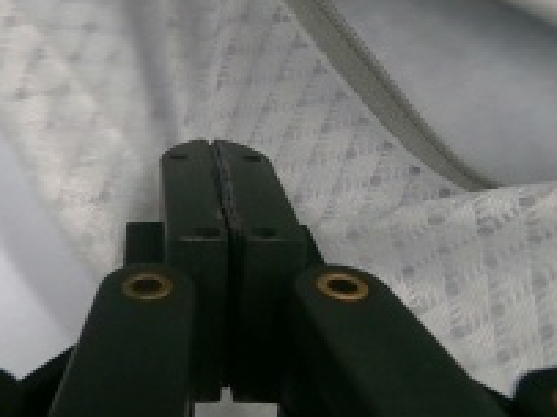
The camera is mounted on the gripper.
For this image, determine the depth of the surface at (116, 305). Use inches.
2.6 in
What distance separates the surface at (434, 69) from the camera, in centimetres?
13.7 cm
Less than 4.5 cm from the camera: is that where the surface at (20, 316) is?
nope
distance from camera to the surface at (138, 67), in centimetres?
11.1 cm
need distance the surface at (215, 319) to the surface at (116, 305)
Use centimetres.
1.7 cm
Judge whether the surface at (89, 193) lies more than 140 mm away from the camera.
nope
